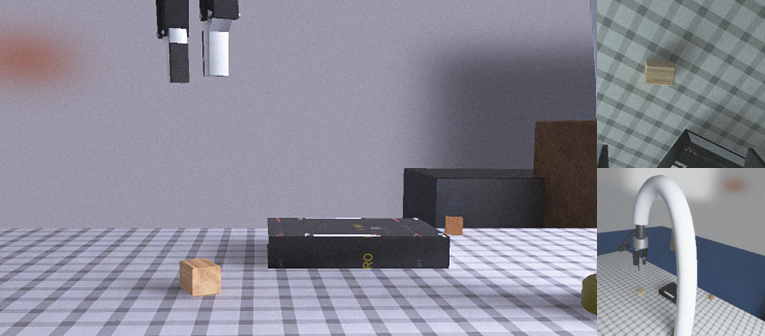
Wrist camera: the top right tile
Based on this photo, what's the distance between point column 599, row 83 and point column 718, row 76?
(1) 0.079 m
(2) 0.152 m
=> 2
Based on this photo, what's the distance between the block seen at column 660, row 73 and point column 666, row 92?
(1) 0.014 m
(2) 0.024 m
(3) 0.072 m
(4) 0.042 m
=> 4
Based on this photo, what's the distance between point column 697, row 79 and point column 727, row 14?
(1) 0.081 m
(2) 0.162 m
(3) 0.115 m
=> 1
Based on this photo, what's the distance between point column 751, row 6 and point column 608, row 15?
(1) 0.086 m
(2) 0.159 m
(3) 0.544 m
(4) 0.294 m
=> 2
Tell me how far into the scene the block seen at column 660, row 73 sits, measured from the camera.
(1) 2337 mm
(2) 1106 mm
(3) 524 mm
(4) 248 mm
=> 4
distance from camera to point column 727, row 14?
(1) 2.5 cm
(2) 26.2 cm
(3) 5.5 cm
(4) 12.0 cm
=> 2
